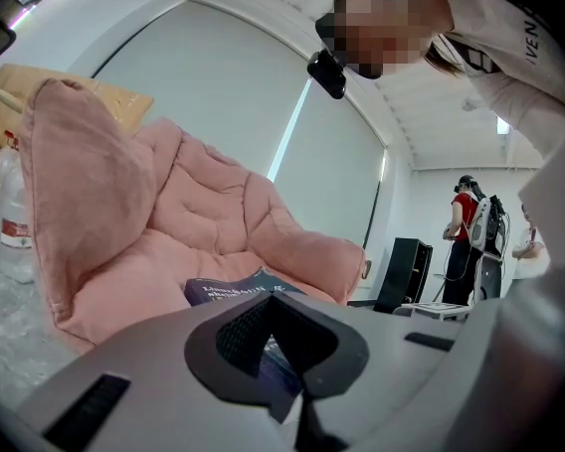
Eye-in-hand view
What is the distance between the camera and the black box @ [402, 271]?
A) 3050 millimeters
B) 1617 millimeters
B

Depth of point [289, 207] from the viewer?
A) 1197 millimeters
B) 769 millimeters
A

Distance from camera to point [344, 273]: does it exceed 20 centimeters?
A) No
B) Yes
B

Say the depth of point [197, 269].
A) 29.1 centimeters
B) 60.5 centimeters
A

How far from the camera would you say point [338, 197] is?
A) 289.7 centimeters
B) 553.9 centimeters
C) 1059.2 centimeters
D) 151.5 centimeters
D

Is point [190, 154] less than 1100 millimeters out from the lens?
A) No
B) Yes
B

